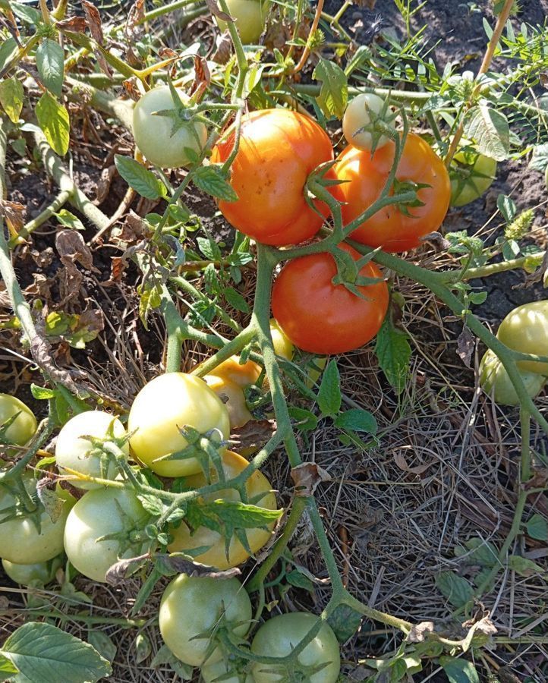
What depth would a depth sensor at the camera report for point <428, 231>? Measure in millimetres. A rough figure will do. Somewhere near 551 millimeters.
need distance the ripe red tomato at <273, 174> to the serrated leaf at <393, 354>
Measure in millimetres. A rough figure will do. I'd say 143 millimeters.
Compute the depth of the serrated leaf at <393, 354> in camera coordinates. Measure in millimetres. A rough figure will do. About 579 millimeters.
